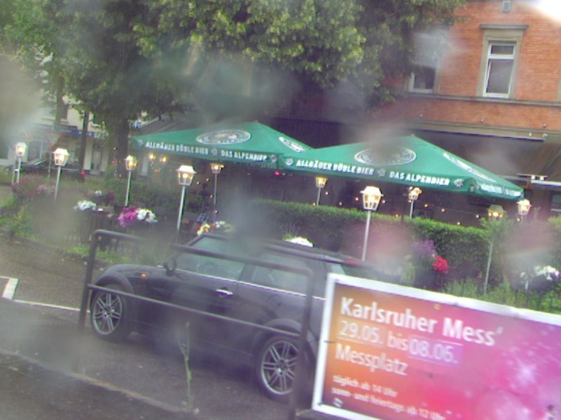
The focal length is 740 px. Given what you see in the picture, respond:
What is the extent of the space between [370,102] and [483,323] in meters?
12.6

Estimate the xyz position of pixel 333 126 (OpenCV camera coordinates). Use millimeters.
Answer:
(2062, -3081, 28471)

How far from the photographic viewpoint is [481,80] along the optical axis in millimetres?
25586

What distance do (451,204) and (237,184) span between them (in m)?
7.64

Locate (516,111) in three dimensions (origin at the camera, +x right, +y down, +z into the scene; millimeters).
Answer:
(8114, -3234, 24931)

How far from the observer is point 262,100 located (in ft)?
87.6

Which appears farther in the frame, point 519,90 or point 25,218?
point 519,90

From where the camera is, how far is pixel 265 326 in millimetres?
7008

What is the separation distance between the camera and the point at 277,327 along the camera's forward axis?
6954 millimetres

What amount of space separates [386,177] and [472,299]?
3.03m

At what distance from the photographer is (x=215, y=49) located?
21.6 m

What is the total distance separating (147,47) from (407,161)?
26.7 feet

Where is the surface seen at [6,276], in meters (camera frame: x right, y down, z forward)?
(-4.48, 1.05, 12.43)

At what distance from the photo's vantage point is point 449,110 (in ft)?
86.0

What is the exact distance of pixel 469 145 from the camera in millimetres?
25050

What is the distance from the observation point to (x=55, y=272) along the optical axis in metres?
13.8

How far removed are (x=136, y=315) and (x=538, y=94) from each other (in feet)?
65.5

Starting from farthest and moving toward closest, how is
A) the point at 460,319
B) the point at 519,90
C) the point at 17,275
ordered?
1. the point at 519,90
2. the point at 17,275
3. the point at 460,319

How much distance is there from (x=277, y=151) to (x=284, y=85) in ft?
22.5

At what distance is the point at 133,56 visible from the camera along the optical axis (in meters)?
22.1

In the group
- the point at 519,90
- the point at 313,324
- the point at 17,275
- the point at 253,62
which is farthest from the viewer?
the point at 519,90

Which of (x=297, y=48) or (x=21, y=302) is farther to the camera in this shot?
(x=297, y=48)

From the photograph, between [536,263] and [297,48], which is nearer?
[536,263]
